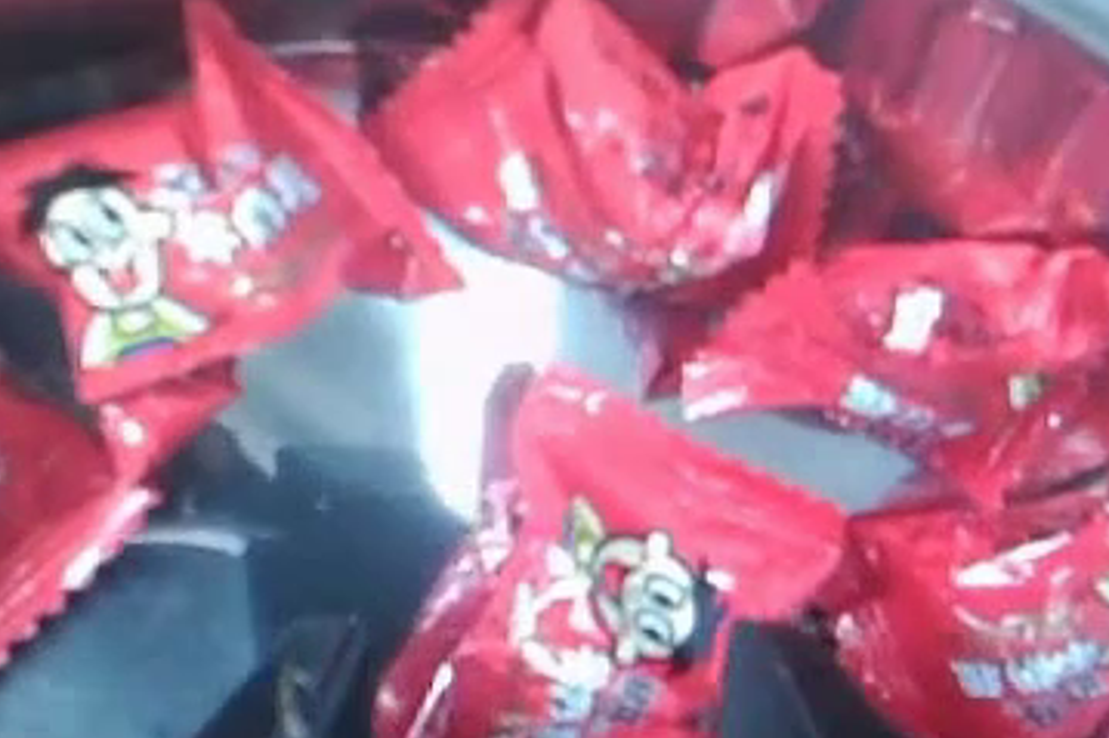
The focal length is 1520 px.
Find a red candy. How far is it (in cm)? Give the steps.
Pixel: (186, 230)
Edge pixels: (59, 310), (349, 127)
Size in the image = sqrt((349 - 59)^2 + (310 - 127)^2) = 343 px
True size ≈ 2.5 cm
Depth = focal length * true size / size in the image = 1520 * 2.5 / 343 = 11.1 cm
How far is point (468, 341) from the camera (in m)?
0.13
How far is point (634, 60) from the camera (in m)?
0.12
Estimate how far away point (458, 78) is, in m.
0.12
